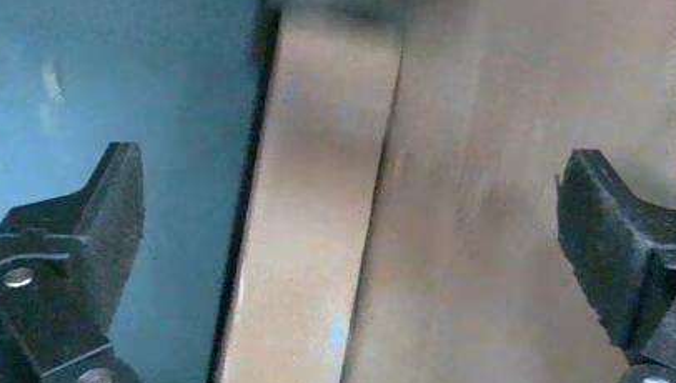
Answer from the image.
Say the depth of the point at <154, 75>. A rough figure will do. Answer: The distance from the camera to the point at <154, 75> comes out to 33 cm.
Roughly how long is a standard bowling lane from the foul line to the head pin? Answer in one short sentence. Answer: It is about 18 metres, or 60 feet, long.
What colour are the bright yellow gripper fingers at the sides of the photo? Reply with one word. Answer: Black
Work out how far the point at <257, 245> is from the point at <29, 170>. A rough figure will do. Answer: As the crow flies, the point at <257, 245> to the point at <29, 170> is 12 cm.
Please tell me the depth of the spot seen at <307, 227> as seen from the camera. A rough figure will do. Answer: As far as I can tell, the spot seen at <307, 227> is 32 cm from the camera.
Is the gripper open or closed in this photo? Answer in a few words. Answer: It is open.
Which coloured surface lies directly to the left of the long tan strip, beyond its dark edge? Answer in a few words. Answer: A blue surface.
